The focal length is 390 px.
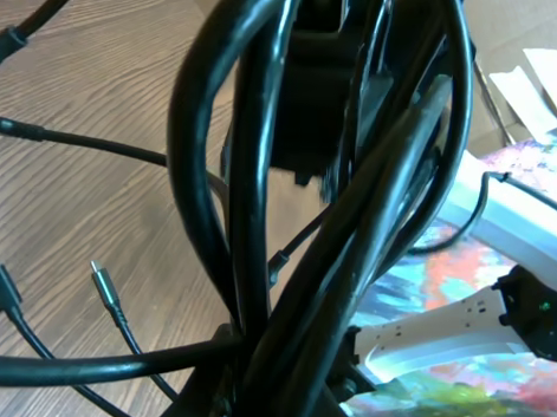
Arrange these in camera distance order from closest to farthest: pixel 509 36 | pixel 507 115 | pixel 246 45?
pixel 246 45, pixel 509 36, pixel 507 115

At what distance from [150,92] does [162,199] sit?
0.626 ft

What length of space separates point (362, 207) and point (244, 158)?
2.5 centimetres

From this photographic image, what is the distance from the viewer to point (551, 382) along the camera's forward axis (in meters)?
1.28

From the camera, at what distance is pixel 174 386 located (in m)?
0.47

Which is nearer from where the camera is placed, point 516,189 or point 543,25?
point 516,189

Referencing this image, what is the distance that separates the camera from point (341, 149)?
0.605 feet

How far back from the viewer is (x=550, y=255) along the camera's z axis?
34.2 centimetres

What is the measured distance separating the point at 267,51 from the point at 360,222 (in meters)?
0.04

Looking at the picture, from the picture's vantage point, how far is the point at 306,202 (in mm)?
952

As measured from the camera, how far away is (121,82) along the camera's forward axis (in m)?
0.57

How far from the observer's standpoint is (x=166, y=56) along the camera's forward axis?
0.69 metres

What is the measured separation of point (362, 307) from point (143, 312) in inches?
36.97

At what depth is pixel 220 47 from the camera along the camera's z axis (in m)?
0.06

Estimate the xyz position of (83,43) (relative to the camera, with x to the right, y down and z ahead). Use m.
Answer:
(-0.282, -0.239, 0.540)

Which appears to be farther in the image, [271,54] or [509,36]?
[509,36]

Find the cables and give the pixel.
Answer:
[253,208]

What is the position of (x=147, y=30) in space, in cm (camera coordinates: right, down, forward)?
(-23.4, -31.8, 67.2)
